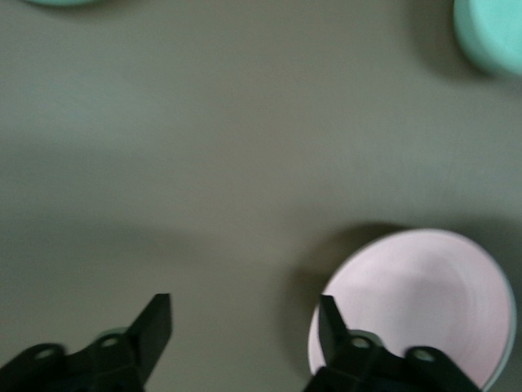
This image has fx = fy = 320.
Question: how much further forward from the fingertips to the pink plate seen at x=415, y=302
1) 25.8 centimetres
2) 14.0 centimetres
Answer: 2

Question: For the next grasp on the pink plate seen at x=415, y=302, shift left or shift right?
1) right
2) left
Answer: 1

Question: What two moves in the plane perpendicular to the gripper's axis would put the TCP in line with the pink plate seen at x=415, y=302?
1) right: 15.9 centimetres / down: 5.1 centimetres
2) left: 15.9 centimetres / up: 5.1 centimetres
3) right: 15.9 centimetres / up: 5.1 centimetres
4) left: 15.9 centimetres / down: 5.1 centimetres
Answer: 1

